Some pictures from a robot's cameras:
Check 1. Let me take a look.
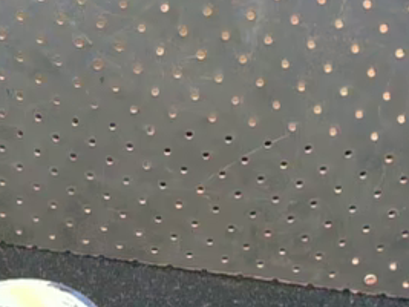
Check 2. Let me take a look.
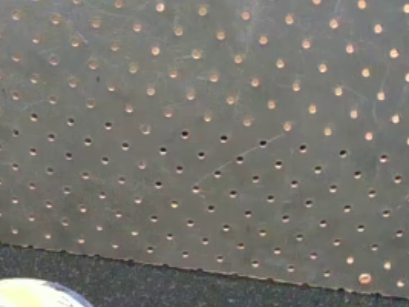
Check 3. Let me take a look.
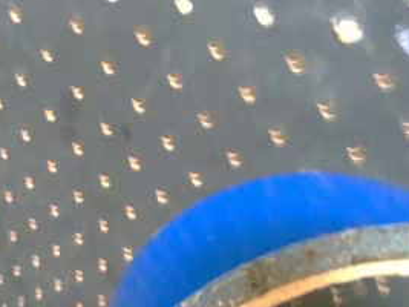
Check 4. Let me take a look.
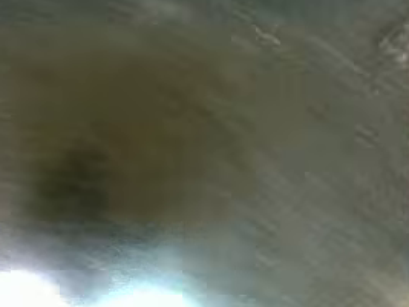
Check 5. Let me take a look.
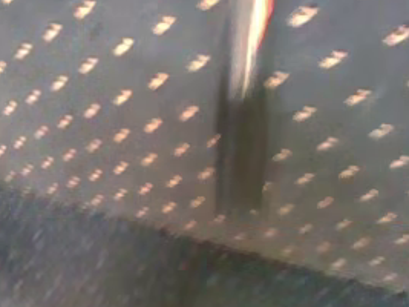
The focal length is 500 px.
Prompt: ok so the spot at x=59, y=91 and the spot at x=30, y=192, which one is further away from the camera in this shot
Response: the spot at x=30, y=192

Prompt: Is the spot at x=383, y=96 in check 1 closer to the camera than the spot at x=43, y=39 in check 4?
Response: no

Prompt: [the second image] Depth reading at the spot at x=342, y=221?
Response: 0.356 m

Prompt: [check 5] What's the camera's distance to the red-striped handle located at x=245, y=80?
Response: 0.168 m

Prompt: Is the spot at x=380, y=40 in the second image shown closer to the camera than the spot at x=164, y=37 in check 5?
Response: no

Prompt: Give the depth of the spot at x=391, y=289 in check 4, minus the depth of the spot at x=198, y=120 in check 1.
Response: -0.077 m

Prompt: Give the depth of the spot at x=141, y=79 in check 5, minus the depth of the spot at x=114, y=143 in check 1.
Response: -0.155 m

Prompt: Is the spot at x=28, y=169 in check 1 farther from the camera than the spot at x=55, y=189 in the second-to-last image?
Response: yes

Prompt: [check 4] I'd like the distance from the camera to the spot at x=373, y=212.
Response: 0.250 m

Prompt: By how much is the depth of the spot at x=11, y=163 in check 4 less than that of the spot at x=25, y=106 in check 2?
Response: 0.112 m

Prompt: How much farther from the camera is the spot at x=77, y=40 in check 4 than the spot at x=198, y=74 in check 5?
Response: 0.053 m

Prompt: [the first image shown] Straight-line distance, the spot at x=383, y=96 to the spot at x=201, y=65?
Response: 0.109 m

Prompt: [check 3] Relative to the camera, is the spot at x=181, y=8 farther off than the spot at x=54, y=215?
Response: no

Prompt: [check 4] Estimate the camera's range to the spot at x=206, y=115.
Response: 0.234 m

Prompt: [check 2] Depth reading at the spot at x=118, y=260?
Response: 0.365 m

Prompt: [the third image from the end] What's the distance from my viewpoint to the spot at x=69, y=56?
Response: 0.201 m

